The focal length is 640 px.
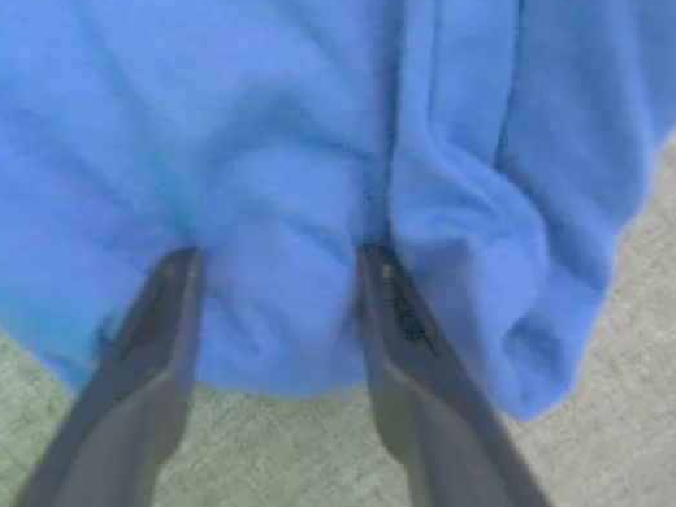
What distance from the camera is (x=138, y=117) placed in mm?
97

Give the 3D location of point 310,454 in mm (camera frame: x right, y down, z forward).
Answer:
(-5, 31, 100)

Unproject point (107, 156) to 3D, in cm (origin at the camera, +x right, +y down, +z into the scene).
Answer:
(-3.6, -1.5, 9.7)

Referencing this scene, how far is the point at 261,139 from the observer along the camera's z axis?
3.95 inches

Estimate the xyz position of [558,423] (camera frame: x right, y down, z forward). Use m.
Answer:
(0.037, 0.029, 0.116)

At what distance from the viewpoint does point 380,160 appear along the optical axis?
0.343ft

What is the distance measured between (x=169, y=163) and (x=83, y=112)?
0.052 ft

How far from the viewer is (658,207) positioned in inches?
4.39

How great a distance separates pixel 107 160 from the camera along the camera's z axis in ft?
0.317

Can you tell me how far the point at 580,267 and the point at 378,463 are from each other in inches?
1.81

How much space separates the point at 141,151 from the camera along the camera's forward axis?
98 millimetres

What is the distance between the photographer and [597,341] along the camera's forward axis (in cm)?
11.4

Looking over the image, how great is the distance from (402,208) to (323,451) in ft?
0.132

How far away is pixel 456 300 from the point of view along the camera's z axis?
0.338ft

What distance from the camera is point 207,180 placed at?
0.100m
